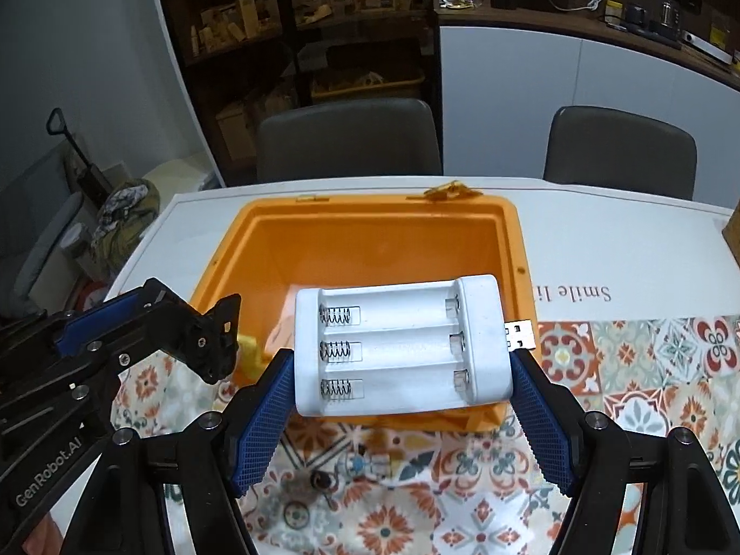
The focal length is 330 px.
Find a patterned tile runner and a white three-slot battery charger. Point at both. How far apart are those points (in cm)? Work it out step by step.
Patterned tile runner: at (641, 360), depth ≈ 33.0 cm
White three-slot battery charger: at (398, 344), depth ≈ 11.7 cm
Difference across the image ≈ 31.6 cm
Depth difference = 33.0 - 11.7 = 21.3 cm
Straight-line distance = sqrt(difference across the image^2 + depth difference^2) = sqrt(31.6^2 + 21.3^2) = 38.1 cm
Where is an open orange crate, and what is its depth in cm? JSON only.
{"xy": [377, 230], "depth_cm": 34.9}
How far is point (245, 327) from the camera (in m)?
0.33
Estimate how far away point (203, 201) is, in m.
0.63
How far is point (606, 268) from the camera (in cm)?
42.8
